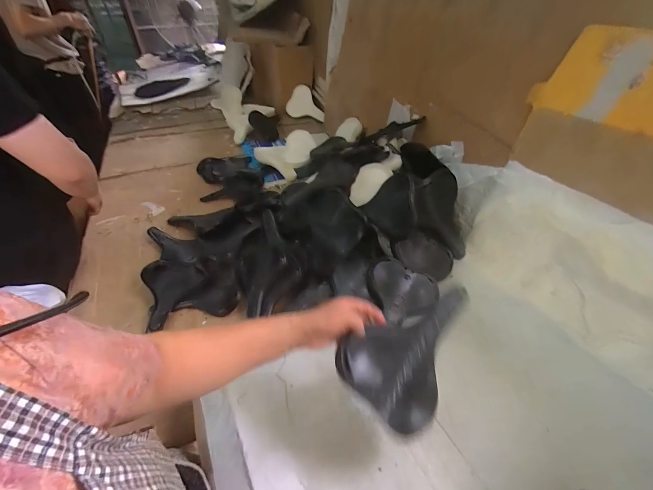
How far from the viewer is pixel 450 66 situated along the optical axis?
121.0 centimetres

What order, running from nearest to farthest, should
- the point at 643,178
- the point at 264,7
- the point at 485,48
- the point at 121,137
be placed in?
1. the point at 643,178
2. the point at 485,48
3. the point at 121,137
4. the point at 264,7

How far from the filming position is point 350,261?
73.7 cm

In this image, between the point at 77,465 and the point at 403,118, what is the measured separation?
3.918ft

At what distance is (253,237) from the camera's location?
0.961 m

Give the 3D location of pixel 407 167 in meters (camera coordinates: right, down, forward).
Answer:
(0.254, -0.241, 0.912)

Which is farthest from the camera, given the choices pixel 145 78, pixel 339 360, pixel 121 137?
pixel 145 78

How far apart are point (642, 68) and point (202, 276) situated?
105.1 cm

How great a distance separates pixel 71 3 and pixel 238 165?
1844mm

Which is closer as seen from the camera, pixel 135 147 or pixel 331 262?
pixel 331 262

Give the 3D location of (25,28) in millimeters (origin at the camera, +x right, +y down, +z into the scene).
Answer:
(-1423, -1025, 1379)

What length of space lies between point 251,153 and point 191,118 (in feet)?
1.833

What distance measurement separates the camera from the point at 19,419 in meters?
0.168

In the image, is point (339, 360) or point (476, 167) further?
point (476, 167)

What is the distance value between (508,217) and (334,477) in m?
0.661

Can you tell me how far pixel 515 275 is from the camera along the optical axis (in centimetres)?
71.8

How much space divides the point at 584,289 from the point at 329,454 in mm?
612

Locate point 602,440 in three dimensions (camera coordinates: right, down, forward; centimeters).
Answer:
(47.3, 33.5, 50.0)

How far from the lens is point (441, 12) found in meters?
1.005

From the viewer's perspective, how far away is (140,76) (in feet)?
6.443

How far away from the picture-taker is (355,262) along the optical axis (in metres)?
0.747

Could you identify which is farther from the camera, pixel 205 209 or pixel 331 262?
pixel 205 209

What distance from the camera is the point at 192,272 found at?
85.9cm
